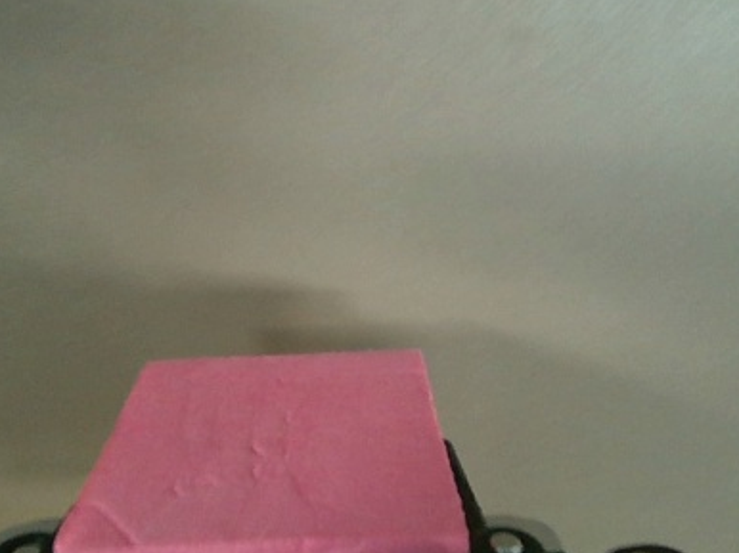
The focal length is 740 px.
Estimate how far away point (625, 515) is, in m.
0.224
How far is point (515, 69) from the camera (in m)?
0.189
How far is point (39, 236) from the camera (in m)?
0.199
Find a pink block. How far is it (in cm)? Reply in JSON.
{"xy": [267, 509], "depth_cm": 10.8}
